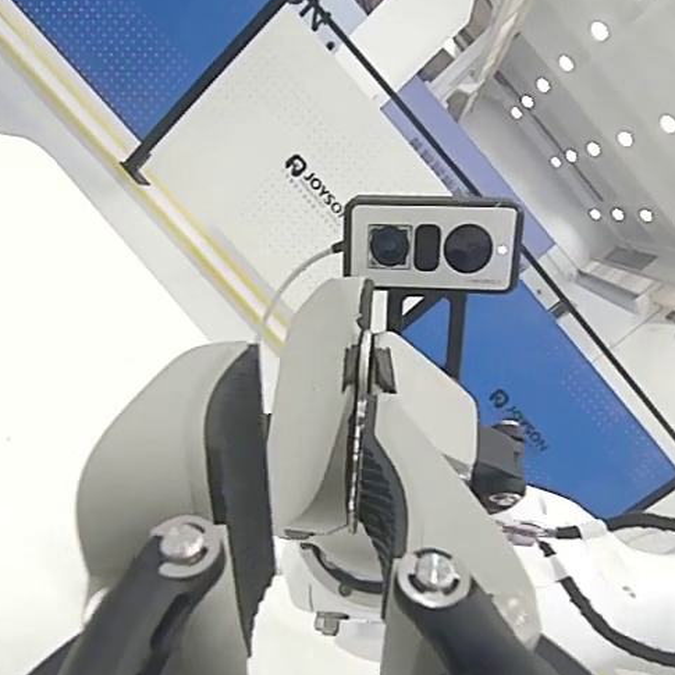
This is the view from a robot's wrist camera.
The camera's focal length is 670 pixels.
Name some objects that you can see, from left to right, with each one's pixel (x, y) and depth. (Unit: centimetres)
white partition panel: [269, 159]; 295.6 cm
silver depth camera: [441, 244]; 24.7 cm
blue partition panel: [583, 444]; 313.6 cm

